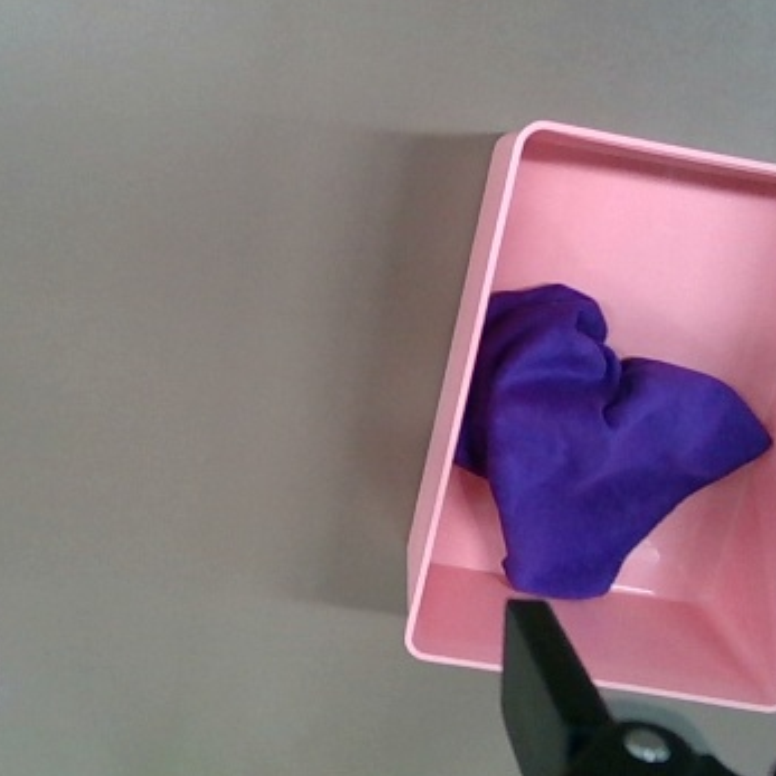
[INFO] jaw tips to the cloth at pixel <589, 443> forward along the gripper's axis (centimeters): 37
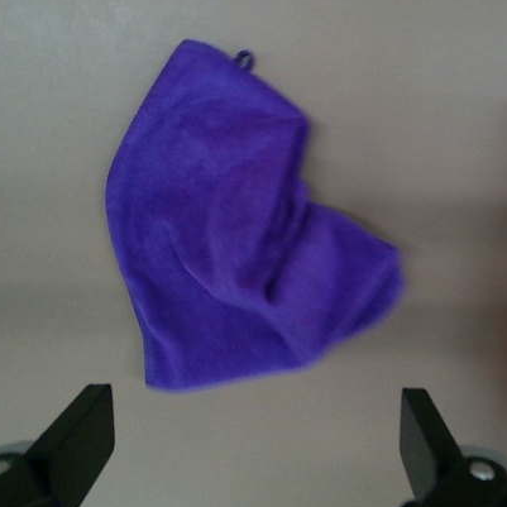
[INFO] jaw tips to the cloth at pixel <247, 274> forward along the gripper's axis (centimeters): 12
